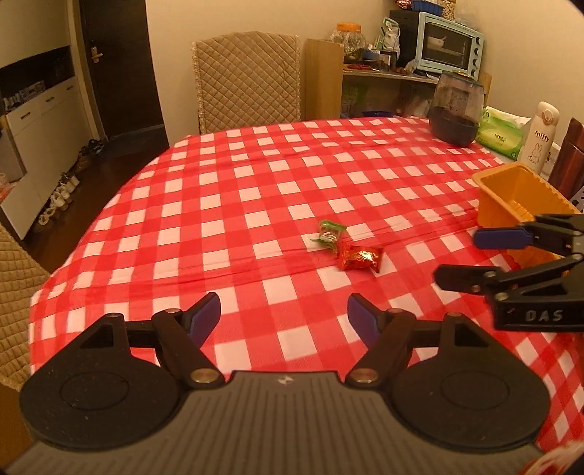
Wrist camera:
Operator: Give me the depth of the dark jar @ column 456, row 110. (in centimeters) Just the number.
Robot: 45.7
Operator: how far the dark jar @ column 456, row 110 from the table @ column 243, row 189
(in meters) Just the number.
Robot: 0.479
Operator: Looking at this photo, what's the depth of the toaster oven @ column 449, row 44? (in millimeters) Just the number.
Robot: 907
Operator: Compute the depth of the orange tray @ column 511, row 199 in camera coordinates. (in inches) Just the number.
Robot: 14.1
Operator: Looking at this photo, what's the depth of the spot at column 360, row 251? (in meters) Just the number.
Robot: 0.270
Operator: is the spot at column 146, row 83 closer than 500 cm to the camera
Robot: yep
